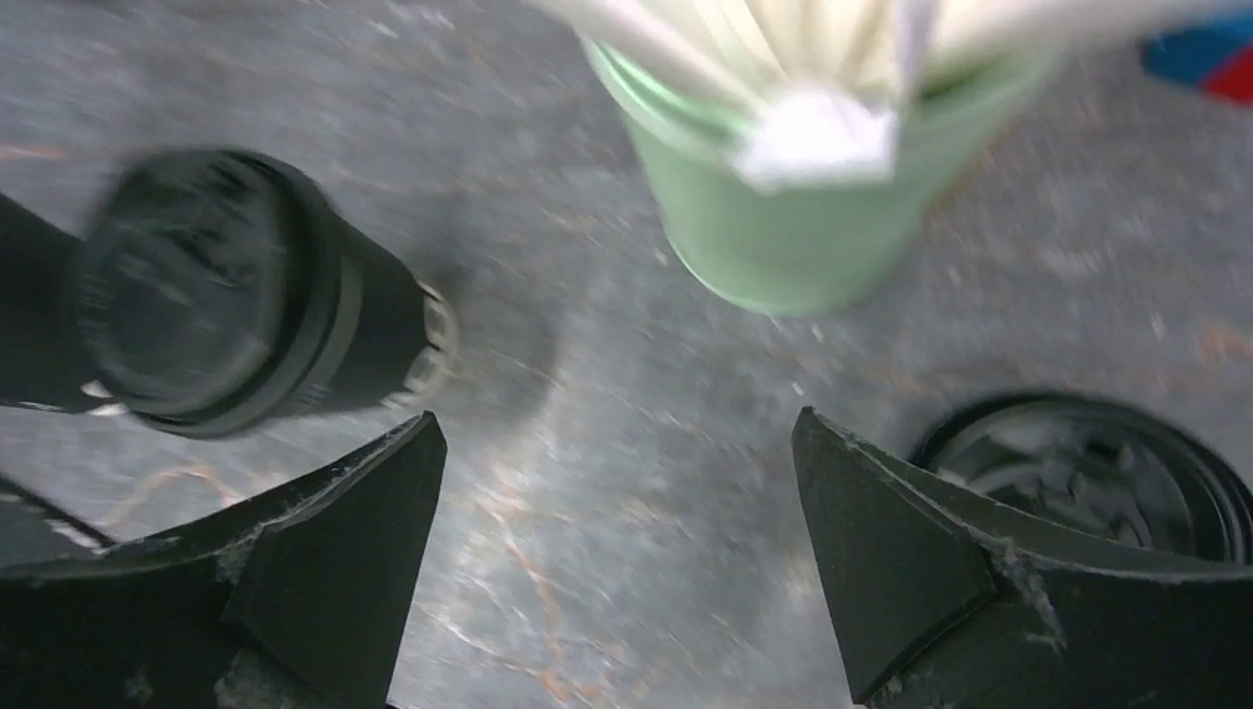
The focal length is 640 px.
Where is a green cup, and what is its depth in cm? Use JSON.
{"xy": [794, 250], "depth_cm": 18.1}
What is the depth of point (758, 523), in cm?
25.6
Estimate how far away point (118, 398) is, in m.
0.186
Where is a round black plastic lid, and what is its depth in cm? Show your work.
Location: (185, 251)
Endpoints: (181, 152), (181, 411)
Size in pixels = 411 − 152 = 259 px
True size ≈ 7.5 cm
Depth = focal length × true size / size in pixels = 640 × 7.5 / 259 = 18.5 cm
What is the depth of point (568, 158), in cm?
29.2
